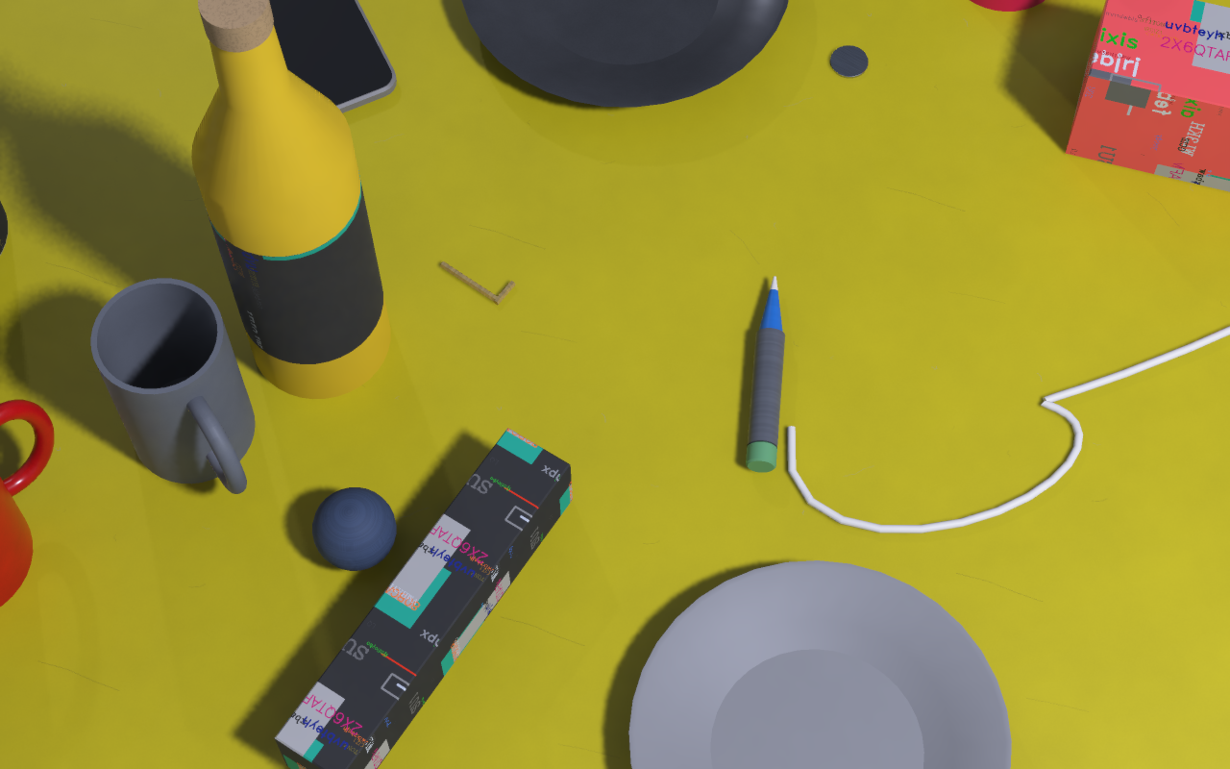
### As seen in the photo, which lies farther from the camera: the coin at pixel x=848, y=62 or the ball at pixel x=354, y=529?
the coin

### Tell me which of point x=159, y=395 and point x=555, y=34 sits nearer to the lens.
point x=159, y=395

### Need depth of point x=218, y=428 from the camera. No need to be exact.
1116 mm

